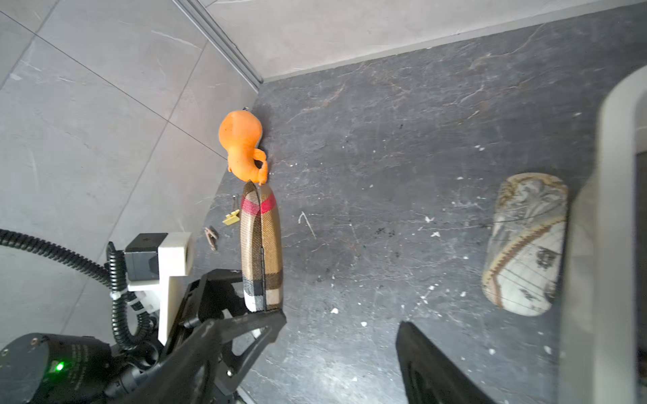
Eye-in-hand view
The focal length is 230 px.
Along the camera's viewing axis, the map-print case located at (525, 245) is 25.6 cm out.
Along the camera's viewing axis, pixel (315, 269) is 42.7 cm out.
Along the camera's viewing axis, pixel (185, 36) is 63.1 cm out.
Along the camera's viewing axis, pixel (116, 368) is 21.1 cm out.
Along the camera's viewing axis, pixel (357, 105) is 50.4 cm out.
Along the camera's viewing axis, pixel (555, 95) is 31.7 cm out.
